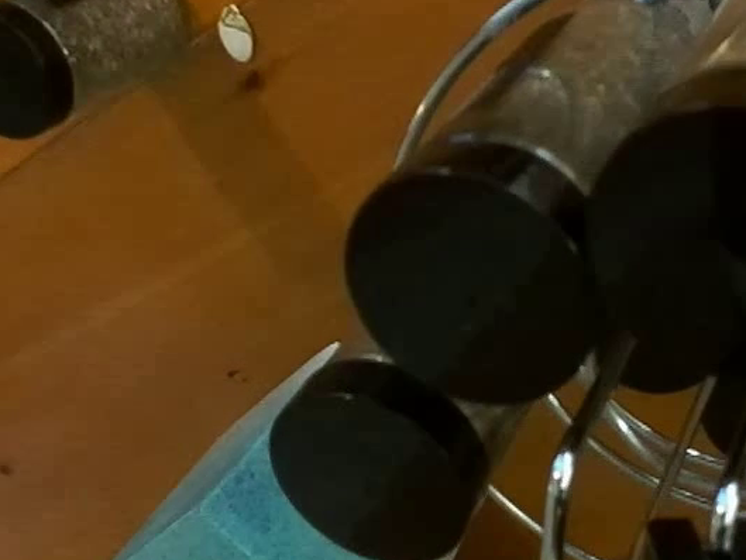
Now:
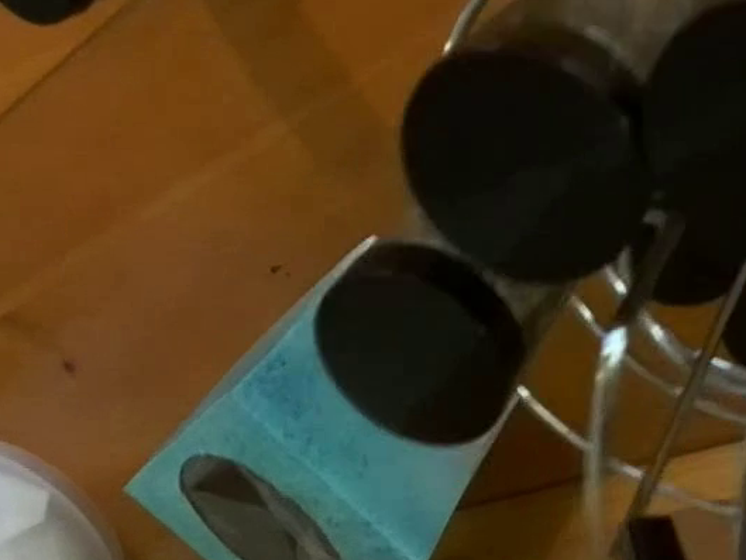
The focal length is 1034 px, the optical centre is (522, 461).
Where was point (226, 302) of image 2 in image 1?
[178, 406]
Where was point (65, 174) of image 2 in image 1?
[13, 276]
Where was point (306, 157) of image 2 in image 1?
[270, 265]
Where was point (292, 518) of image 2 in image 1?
out of view
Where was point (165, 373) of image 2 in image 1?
[109, 476]
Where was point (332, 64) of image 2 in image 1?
[301, 177]
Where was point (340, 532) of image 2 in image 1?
out of view
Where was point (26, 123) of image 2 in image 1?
out of view
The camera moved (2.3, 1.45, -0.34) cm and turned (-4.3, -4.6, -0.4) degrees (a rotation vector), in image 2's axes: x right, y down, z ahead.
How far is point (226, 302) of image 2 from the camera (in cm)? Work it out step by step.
Match in image 1: (178, 406)
Lens distortion: small
With the camera's turn undone = (178, 406) rotated by (4.3, 4.6, 0.4) degrees = (267, 328)
Disparity in x = 267 − 226 = 41 px
Pixels from centre = 267 − 522 = -255 px
Depth = (focal length × move right − pixels from centre × move ahead) ÷ disparity = (1034 × 2.3 − (-255) × (-0.34)) ÷ 41 = (2378.2 − 86.7) ÷ 41 = 2291.5 ÷ 41 = 55.9 cm
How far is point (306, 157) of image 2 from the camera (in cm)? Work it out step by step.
Match in image 1: (270, 265)
Lens distortion: small
With the camera's turn undone = (270, 265) rotated by (4.3, 4.6, 0.4) degrees = (355, 186)
Disparity in x = 355 − 306 = 49 px
Pixels from centre = 355 − 522 = -167 px
Depth = (focal length × move right − pixels from centre × move ahead) ÷ disparity = (1034 × 2.3 − (-167) × (-0.34)) ÷ 49 = (2378.2 − 56.78) ÷ 49 = 2321.42 ÷ 49 = 47.4 cm
